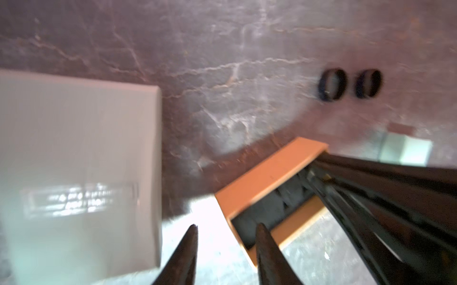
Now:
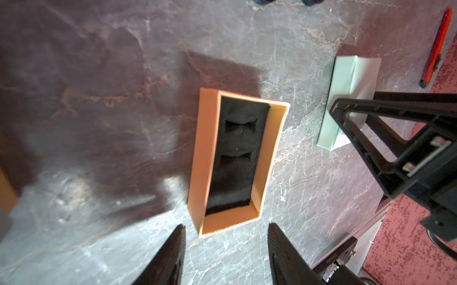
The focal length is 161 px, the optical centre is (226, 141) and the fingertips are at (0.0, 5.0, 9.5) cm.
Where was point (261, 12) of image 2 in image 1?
[325, 105]
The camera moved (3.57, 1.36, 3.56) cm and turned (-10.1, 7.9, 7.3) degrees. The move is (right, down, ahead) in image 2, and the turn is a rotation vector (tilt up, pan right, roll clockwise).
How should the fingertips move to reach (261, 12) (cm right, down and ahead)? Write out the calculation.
Match in image 1: (325, 105)
Lens distortion: small, but non-square pixels can throw off triangulation
Depth by eye ≈ 9.6 cm
Right of the camera ≈ 2.1 cm
Down from the camera ≈ -7.2 cm
Offset = (right, down, depth) − fingertips = (2.1, -7.2, 9.6) − (0.0, 5.0, 9.5) = (2.1, -12.2, 0.1) cm
If I closed now, would that point be between the fingertips? no
